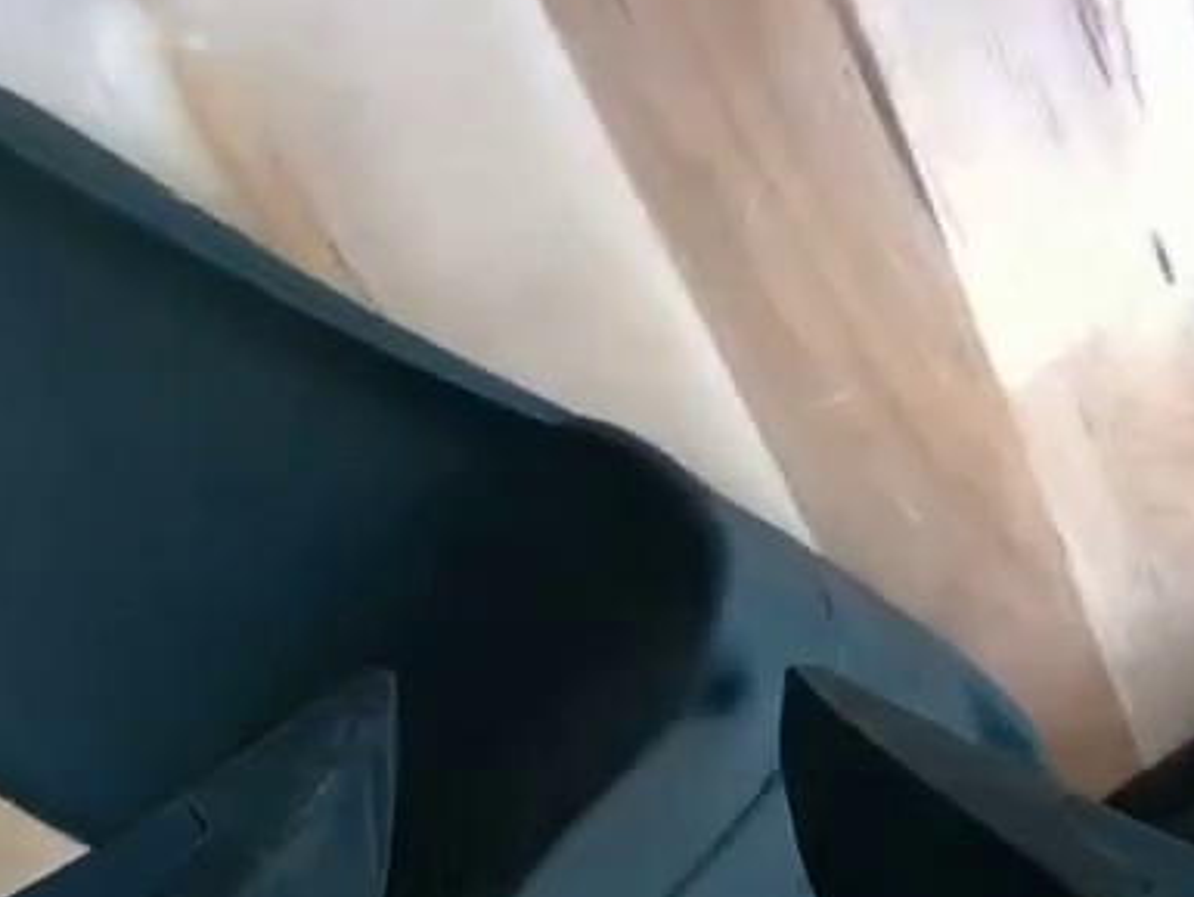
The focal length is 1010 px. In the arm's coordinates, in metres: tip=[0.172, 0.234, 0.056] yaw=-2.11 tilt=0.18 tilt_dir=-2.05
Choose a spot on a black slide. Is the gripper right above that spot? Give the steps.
Black slide: at (119, 442)
Where the gripper would land: (499, 509)
Error right in the image ≈ -0.060 m
Error up in the image ≈ 0.014 m
Image right, in the arm's axes = (cos(yaw), sin(yaw)) = (cos(-2.11), sin(-2.11)) = (-0.513, -0.858)
Image up, in the arm's axes = (-sin(yaw), cos(yaw)) = (0.858, -0.513)
Move = error right · image right + error up · image up = -0.060 · (-0.513, -0.858) + 0.014 · (0.858, -0.513) = (0.043, 0.044) m
Target = tip + move = (0.172, 0.234) + (0.043, 0.044) = (0.215, 0.278) m
Distance to move = √(0.043² + 0.044²) = 0.062 m
Lined up (within 0.02 m)? 0.062 ≥ 0.02, so no
